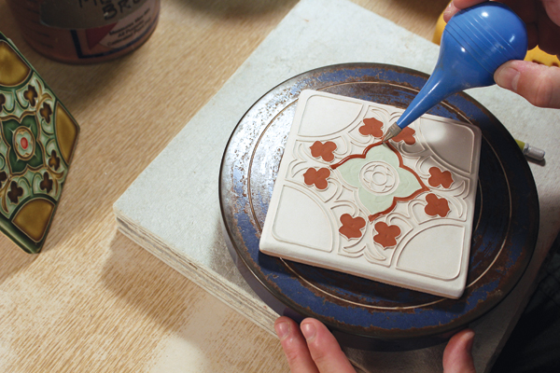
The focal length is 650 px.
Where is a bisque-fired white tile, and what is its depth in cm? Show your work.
Position in the image: (375, 195)
Edges: (282, 161), (470, 228)
Apparent size = √((470 - 282)² + (228 - 161)²) = 200 px
Actual size ≈ 15.3 cm
Distance from the camera = focal length × actual size / apparent size = 650 × 15.3 / 200 = 49.7 cm
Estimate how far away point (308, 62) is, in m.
0.653
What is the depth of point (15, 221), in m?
0.529
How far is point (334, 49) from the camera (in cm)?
66.4
